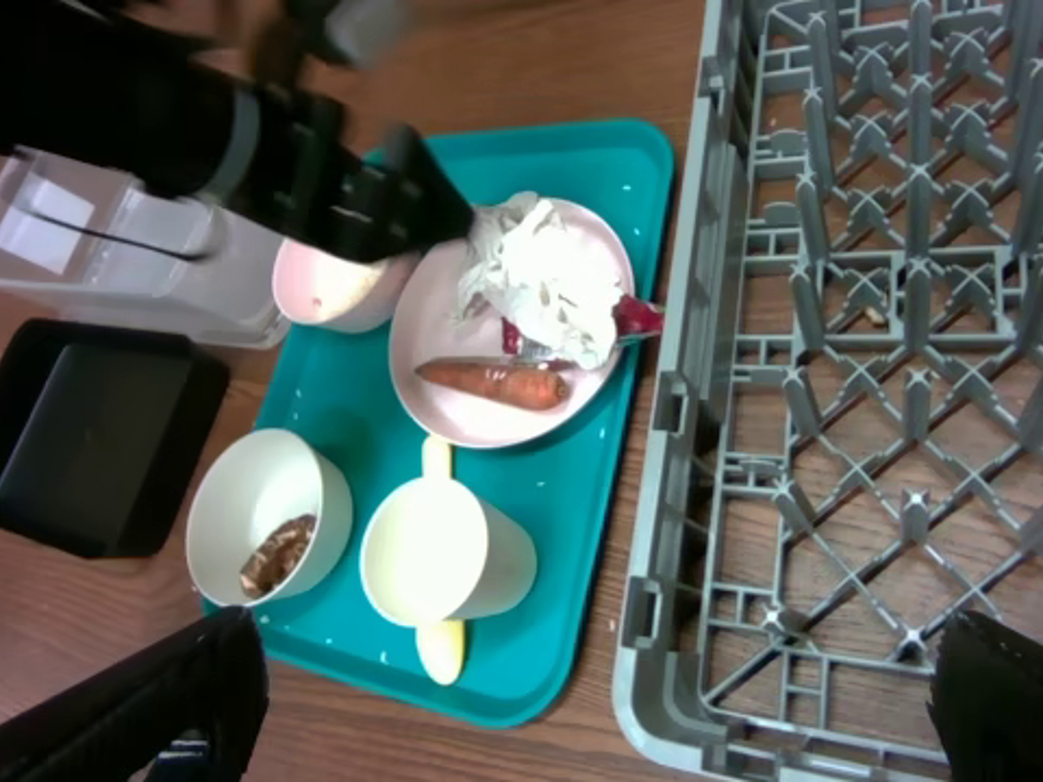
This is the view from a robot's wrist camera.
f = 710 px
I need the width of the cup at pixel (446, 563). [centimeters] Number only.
8.9

